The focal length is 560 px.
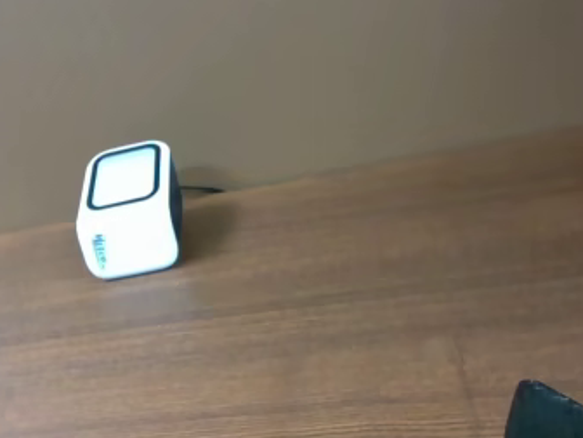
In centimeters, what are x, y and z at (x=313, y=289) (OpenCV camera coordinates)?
(1.6, 5.4, 44.5)

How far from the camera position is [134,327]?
1.452ft

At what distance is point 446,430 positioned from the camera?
0.311m

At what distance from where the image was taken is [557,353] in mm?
346

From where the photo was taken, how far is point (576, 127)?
0.608 meters

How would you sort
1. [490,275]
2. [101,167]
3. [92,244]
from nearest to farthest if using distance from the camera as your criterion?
[490,275], [92,244], [101,167]

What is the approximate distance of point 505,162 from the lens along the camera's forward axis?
57.2 centimetres

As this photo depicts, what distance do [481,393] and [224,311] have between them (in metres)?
0.195

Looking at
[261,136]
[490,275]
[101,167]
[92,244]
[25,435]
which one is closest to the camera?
[25,435]

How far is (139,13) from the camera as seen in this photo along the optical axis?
546mm

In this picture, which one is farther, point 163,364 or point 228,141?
point 228,141

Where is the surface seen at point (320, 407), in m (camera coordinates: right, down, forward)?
(0.016, 0.111, 0.339)

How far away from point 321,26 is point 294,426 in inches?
15.15

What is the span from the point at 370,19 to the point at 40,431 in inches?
17.97

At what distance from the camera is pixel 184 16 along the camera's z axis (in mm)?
549

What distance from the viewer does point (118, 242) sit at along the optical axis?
19.59 inches

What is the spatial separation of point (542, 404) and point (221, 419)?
11.08 inches

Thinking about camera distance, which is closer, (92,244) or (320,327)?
(320,327)

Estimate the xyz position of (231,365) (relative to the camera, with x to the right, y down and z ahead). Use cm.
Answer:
(-4.2, 9.9, 38.4)

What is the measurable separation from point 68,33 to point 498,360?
0.491m

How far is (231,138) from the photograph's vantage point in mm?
612

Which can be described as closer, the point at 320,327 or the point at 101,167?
the point at 320,327

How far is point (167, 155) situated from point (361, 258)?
215 mm
